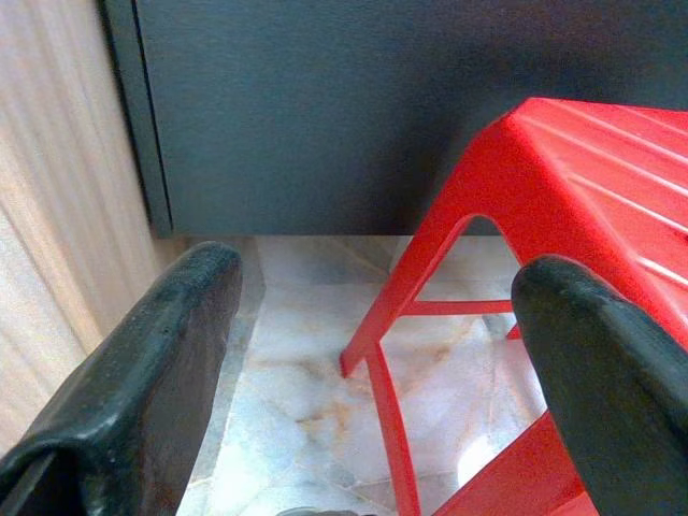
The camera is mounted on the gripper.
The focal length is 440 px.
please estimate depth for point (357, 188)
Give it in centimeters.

45.1 centimeters from the camera.

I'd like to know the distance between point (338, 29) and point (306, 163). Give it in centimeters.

Estimated: 12.6 centimeters.

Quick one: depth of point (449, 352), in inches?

Roughly 27.5 inches from the viewpoint.

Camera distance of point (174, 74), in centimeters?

I'd estimate 33.3 centimeters.

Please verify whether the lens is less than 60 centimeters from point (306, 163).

yep

